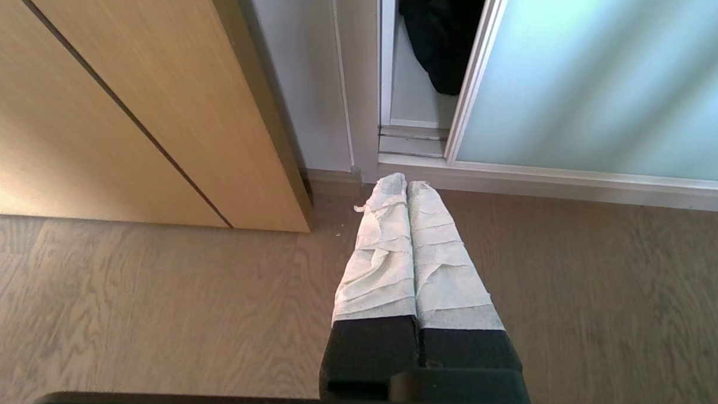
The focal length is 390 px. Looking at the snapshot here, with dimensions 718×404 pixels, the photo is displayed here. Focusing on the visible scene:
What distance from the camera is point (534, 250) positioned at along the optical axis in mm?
704

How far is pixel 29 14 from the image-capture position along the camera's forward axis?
31.2 centimetres

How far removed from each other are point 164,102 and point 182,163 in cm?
12.7

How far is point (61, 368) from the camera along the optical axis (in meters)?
0.644

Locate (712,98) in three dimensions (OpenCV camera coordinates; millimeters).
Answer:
(474, -139, 497)

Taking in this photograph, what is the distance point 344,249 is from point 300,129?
23.9 centimetres

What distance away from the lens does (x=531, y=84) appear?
20.14 inches

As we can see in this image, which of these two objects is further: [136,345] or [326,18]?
[136,345]

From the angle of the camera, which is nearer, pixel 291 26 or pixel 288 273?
pixel 291 26

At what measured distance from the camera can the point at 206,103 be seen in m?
0.394

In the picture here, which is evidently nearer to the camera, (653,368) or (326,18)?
(326,18)

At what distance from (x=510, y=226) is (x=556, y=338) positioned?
8.27 inches

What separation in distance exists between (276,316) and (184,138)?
35.1 centimetres

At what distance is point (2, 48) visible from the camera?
1.141 ft

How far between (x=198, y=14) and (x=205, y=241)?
1.666 ft

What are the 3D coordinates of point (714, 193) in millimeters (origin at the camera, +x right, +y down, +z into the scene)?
(657, -15, 683)

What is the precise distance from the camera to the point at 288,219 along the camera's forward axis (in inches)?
25.83

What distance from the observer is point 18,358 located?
0.656m

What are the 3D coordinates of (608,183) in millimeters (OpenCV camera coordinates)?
(466, -34, 697)

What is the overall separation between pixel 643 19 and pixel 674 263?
494 mm

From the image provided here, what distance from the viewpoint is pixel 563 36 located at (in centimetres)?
44.0
